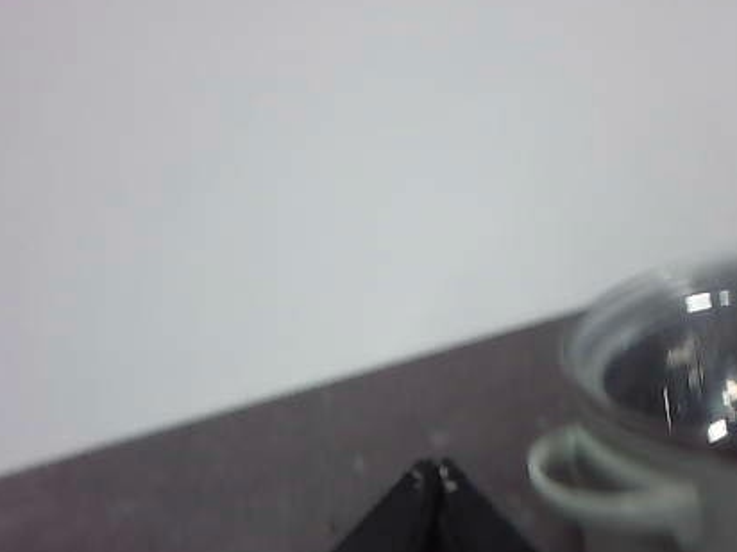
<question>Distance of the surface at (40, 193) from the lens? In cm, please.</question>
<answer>The surface at (40, 193) sits about 74.2 centimeters away.</answer>
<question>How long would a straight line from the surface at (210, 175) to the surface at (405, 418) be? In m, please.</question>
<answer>0.287 meters or so.</answer>
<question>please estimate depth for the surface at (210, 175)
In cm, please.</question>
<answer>Somewhere near 76.2 centimeters.</answer>
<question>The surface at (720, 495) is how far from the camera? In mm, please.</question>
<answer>Roughly 261 millimeters from the viewpoint.</answer>
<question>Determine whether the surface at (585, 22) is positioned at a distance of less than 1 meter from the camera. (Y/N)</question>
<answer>Y.</answer>
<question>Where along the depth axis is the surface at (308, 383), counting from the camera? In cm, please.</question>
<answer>Depth: 81.7 centimeters.</answer>
